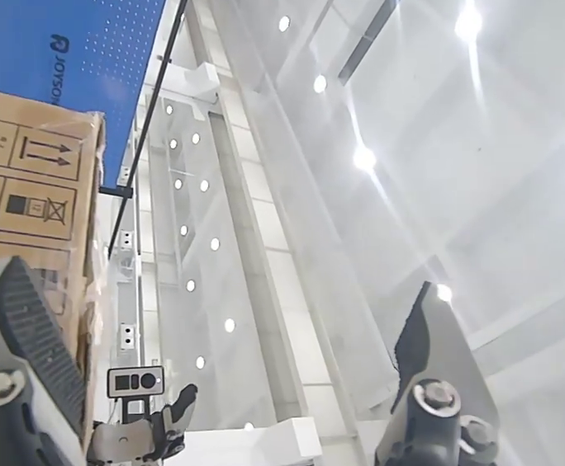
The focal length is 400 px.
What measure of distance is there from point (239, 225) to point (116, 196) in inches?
296.48

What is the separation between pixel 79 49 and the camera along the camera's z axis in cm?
193.0

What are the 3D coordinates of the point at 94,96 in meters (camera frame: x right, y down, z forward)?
(-1.027, -0.760, 2.106)

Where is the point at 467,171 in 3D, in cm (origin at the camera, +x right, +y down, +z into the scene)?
(327.6, -107.0, 757.2)

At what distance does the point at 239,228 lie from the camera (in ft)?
33.134

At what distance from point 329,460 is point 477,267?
4.501 metres

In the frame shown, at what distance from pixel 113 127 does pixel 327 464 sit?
7372 mm

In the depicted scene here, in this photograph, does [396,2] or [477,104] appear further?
[396,2]

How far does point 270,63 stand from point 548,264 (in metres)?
8.717

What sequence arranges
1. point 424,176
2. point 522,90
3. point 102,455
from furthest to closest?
1. point 424,176
2. point 522,90
3. point 102,455

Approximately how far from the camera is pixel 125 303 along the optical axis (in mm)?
9342

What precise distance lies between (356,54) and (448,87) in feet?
8.651

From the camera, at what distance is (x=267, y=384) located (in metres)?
8.315

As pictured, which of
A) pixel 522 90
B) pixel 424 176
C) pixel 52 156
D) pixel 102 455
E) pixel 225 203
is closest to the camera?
pixel 52 156

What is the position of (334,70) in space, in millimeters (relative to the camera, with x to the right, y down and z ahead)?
(1213, -3910, 10083)

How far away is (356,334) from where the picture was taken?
8.752 metres

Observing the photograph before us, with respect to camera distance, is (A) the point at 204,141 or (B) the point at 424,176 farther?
(A) the point at 204,141

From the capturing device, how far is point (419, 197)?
836.1 centimetres

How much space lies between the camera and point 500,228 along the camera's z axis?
704.0 centimetres

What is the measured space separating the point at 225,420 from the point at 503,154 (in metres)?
7.495

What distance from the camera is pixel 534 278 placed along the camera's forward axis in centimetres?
654.3

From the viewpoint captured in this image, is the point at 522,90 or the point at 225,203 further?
the point at 225,203

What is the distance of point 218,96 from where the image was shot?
11705 mm
